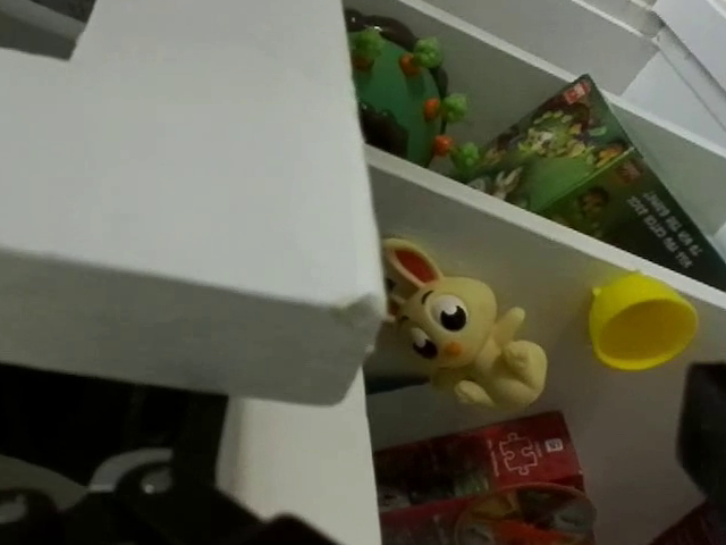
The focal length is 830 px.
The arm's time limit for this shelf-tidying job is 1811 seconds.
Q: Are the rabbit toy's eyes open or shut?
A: The rabbit toy's eyes are open.
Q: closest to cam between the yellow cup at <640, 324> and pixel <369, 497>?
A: pixel <369, 497>
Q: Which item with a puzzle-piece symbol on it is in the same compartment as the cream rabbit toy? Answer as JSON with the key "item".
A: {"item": "red box"}
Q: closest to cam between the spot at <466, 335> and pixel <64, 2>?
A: spot at <466, 335>
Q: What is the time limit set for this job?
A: The time limit for this job is 1811 seconds.
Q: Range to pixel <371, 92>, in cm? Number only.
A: 67.1
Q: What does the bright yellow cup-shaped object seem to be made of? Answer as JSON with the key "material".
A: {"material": "plastic"}
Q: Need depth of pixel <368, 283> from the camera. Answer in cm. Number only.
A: 13.2
